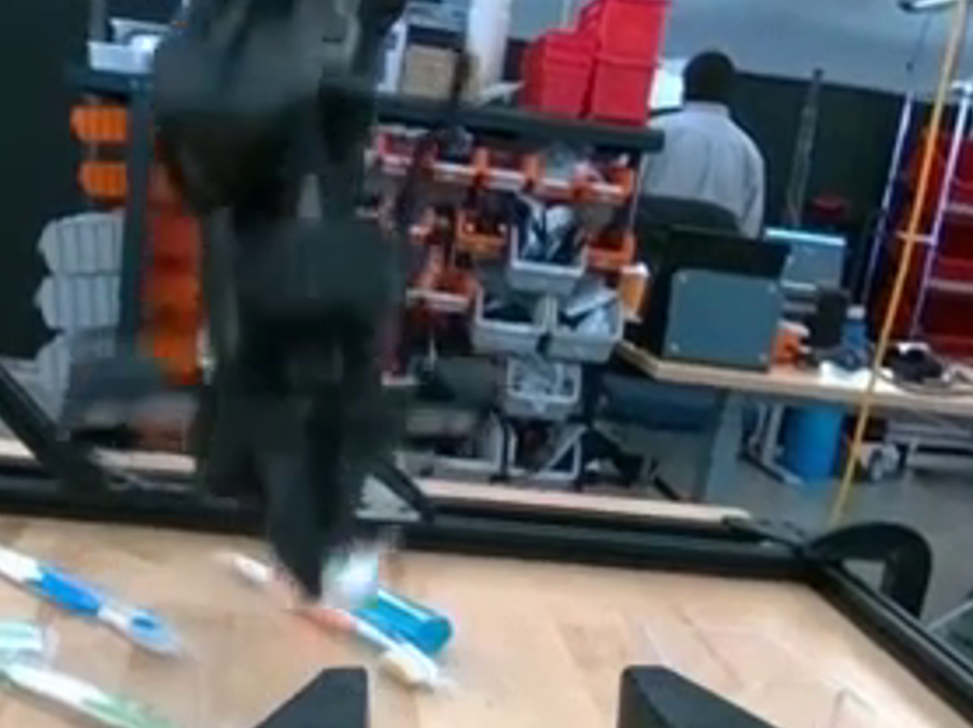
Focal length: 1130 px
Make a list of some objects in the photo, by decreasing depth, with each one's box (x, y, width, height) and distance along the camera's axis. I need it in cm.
- red plastic bin: [518, 32, 80, 84], 227.7 cm
- red plastic bin: [584, 56, 74, 70], 226.3 cm

